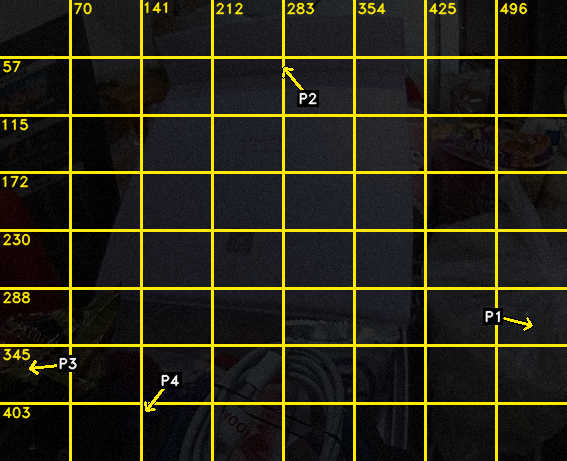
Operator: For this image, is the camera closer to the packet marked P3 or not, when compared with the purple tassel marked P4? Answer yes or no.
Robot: yes
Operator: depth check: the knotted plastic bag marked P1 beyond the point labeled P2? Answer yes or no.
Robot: no
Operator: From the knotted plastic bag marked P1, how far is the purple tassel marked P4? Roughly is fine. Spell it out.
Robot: twenty-one centimetres
